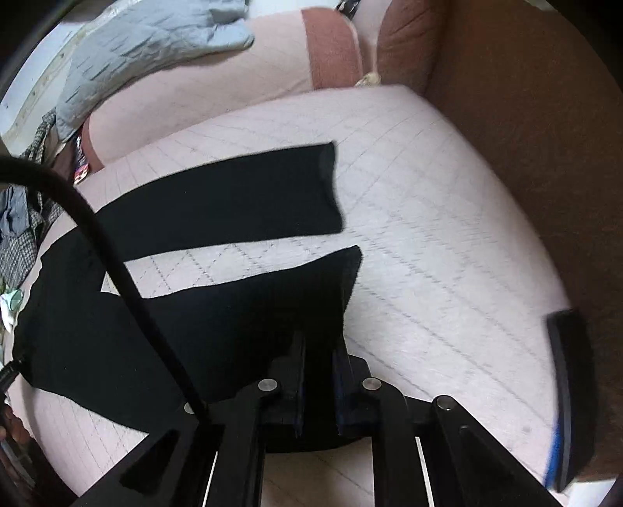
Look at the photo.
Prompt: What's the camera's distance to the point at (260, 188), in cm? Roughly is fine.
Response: around 21 cm

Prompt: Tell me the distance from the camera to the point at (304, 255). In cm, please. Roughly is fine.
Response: around 17 cm

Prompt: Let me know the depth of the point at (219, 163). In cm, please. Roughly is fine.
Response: around 25 cm

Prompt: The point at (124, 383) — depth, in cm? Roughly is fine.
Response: around 13 cm

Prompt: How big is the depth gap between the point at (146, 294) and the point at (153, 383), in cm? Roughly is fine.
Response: around 4 cm

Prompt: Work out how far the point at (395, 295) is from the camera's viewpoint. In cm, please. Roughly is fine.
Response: around 14 cm

